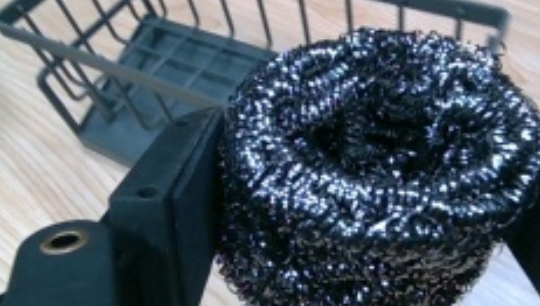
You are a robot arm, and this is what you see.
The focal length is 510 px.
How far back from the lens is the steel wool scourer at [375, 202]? Around 0.07 m
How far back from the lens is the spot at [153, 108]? Around 0.32 m
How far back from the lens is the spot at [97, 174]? Around 0.33 m
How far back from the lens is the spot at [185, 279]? Around 0.08 m
